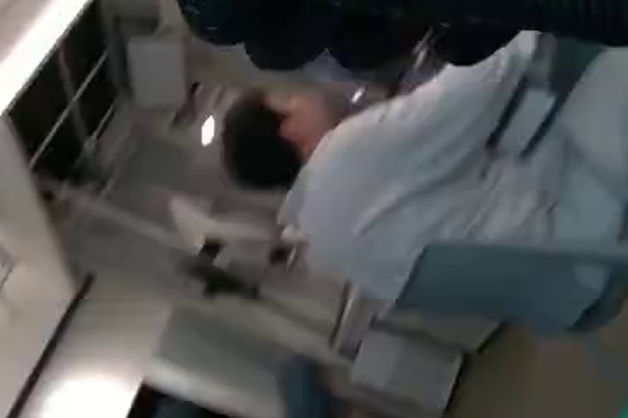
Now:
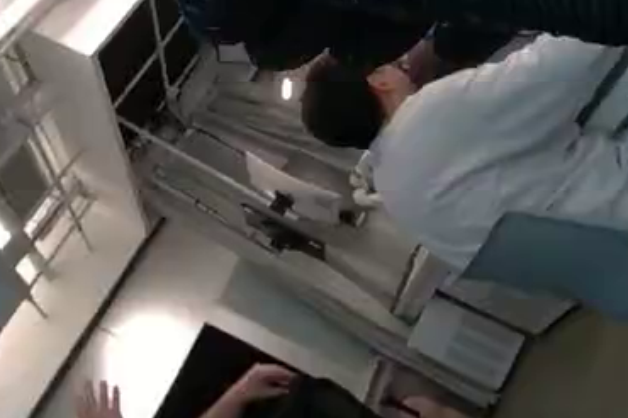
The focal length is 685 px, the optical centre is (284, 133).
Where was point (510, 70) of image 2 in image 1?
[420, 102]
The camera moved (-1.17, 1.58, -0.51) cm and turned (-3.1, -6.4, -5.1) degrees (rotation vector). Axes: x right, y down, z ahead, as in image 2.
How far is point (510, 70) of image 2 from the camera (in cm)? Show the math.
Same point in image 1: (420, 102)
Lens distortion: small
With the camera's turn undone = (420, 102) rotated by (3.1, 6.4, 5.1) degrees = (506, 79)
Parallax in y = 79 - 70 = 9 px, too small to triangulate
Depth by eye ≈ 100.2 cm
